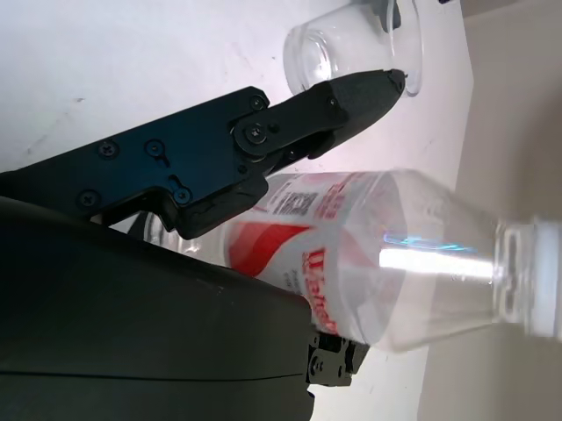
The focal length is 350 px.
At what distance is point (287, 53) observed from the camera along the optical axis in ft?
0.84

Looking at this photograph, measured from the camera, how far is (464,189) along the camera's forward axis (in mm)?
850

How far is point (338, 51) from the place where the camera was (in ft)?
1.00

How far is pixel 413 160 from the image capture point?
1.662ft

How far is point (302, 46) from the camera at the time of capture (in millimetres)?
267

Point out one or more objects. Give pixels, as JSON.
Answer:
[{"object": "bottle", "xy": [378, 273]}, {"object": "cup", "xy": [351, 48]}]

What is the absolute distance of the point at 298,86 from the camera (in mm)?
263

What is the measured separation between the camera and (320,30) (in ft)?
0.93

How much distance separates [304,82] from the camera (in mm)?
268
